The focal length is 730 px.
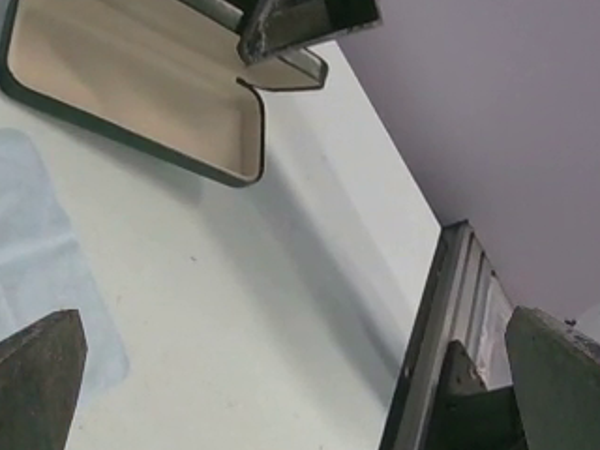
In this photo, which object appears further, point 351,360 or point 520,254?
point 520,254

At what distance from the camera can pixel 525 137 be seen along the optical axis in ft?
2.655

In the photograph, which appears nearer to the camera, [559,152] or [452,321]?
[452,321]

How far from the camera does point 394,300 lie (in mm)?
653

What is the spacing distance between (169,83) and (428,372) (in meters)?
0.342

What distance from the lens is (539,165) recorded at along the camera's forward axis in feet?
2.692

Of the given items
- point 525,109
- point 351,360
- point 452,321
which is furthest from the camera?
point 525,109

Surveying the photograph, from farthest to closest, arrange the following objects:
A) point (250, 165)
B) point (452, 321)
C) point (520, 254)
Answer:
point (520, 254)
point (452, 321)
point (250, 165)

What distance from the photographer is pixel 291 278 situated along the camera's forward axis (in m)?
0.520

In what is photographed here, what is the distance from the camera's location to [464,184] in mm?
858

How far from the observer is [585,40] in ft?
2.432

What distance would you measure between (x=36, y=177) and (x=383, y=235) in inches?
15.17

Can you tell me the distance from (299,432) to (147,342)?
13.5cm

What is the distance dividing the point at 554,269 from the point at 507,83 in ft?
0.784

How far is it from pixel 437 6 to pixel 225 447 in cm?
54.1

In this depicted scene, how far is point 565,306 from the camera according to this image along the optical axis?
0.897 m

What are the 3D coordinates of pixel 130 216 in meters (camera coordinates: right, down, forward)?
(-0.093, -0.005, 0.402)

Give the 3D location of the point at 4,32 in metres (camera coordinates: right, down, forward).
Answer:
(-0.149, -0.097, 0.368)

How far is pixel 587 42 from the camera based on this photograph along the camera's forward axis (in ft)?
2.434

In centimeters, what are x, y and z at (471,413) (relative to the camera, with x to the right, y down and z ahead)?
(14.3, 15.6, 60.8)

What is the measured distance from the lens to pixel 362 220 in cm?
65.5

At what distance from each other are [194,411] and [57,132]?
16.4cm

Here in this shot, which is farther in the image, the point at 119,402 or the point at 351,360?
the point at 351,360
